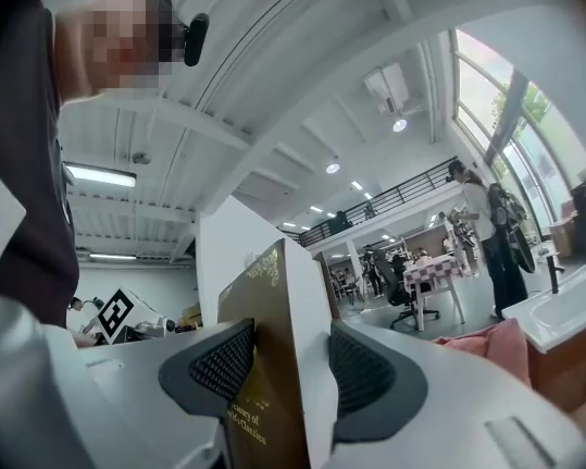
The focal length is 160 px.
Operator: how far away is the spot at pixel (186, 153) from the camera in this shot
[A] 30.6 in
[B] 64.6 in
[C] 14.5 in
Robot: B
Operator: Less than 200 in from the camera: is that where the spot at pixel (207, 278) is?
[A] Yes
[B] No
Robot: A
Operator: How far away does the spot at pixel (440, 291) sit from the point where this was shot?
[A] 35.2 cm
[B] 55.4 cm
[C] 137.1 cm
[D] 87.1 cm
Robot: C
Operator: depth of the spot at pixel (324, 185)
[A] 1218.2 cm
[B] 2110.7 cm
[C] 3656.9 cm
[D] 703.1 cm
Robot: D
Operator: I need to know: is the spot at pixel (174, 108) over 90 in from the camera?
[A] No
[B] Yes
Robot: A
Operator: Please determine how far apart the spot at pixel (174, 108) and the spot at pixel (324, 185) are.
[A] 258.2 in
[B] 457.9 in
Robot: A
